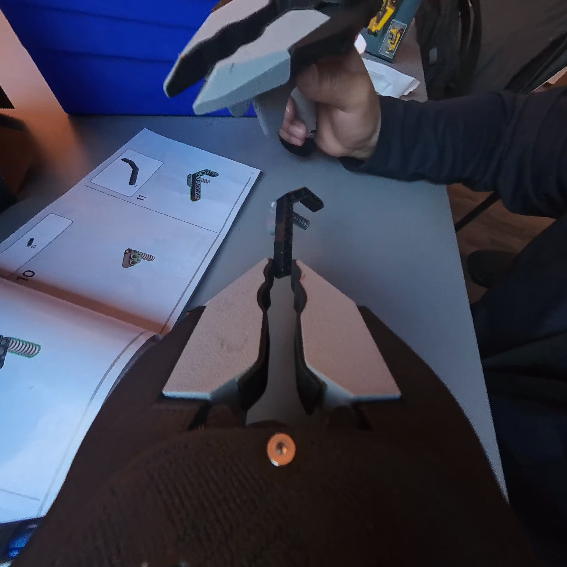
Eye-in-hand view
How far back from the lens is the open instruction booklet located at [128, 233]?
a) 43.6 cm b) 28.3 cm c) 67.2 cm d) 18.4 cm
d
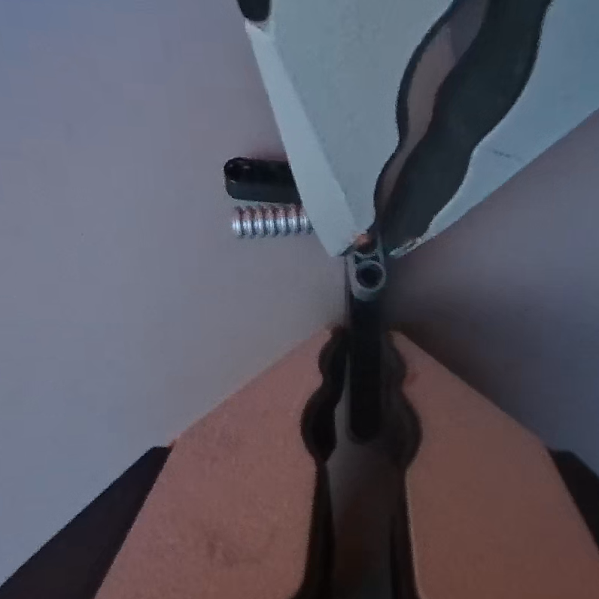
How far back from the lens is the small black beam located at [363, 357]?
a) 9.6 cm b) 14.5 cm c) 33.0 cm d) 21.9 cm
b
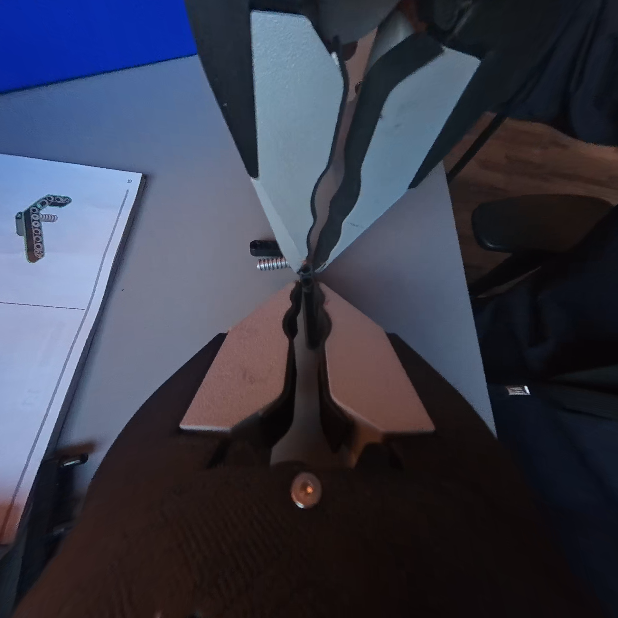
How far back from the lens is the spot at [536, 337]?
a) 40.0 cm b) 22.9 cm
b
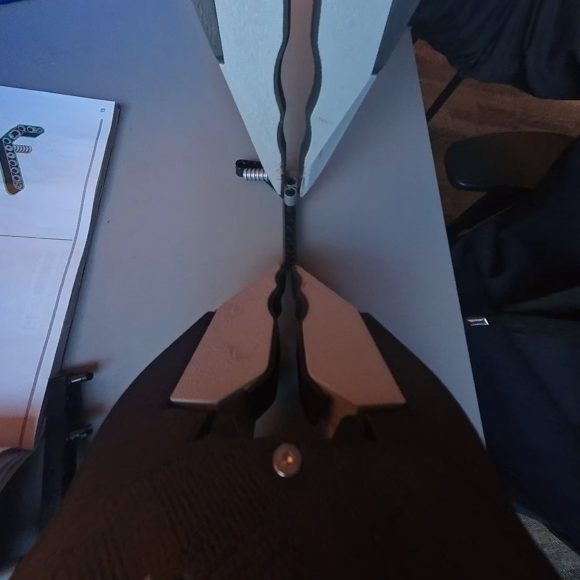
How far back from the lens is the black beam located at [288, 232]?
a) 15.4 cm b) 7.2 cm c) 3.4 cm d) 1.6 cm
a
